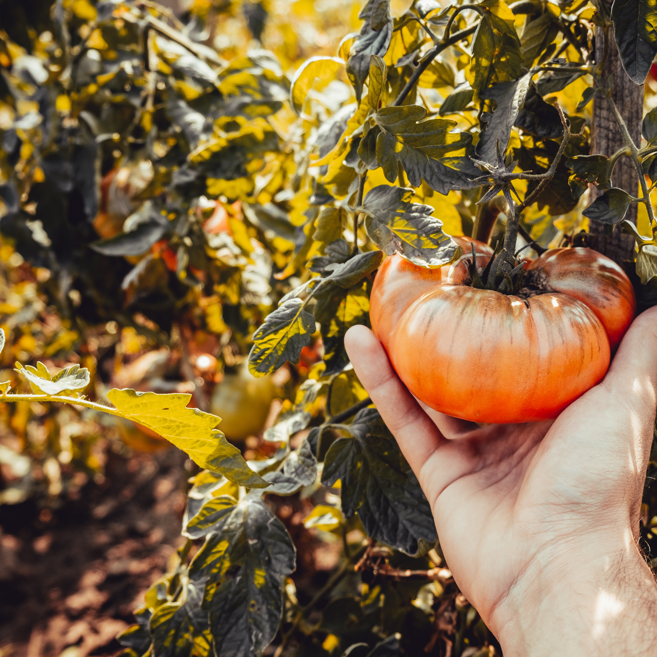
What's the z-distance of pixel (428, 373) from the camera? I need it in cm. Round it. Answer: Looks like 27 centimetres.
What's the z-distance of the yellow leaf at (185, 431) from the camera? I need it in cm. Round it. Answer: Looks like 27 centimetres.
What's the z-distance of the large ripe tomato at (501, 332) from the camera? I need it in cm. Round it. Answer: Looks like 26 centimetres.
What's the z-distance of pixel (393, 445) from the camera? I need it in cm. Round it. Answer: Looks like 33 centimetres.
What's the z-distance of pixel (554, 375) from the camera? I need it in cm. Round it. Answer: Looks like 27 centimetres.
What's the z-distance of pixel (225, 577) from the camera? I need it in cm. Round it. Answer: Looks like 32 centimetres.
